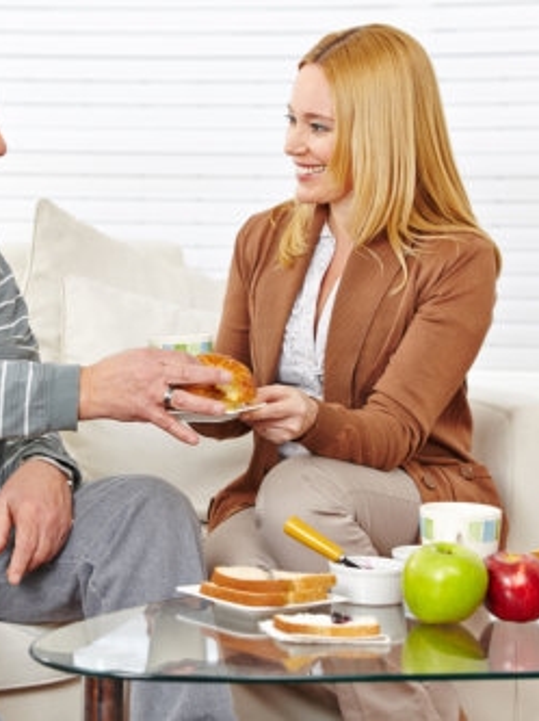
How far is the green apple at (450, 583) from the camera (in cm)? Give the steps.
Edges: (401, 583), (487, 583)
Actual size: about 9.6 cm
Size in pixels = 487 - 401 = 86 px
Focal length: about 1750 px
Distance from the camera = focal length * actual size / size in pixels = 1750 * 9.6 / 86 = 195.3 cm
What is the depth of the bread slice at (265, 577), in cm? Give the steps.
Edges: (211, 576), (333, 585)
Actual size: about 14.1 cm
Size in pixels = sqrt((333 - 211)^2 + (585 - 576)^2) = 122 px
Distance from the camera = focal length * actual size / size in pixels = 1750 * 14.1 / 122 = 202.3 cm
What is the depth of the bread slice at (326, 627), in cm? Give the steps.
Edges: (272, 622), (380, 629)
Actual size: about 11.5 cm
Size in pixels = sqrt((380 - 272)^2 + (629 - 622)^2) = 108 px
Distance from the camera = focal length * actual size / size in pixels = 1750 * 11.5 / 108 = 186.3 cm
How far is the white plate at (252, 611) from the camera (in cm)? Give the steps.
Edges: (177, 589), (349, 601)
Actual size: about 19.7 cm
Size in pixels = sqrt((349 - 177)^2 + (601 - 589)^2) = 172 px
Distance from the camera = focal length * actual size / size in pixels = 1750 * 19.7 / 172 = 200.4 cm
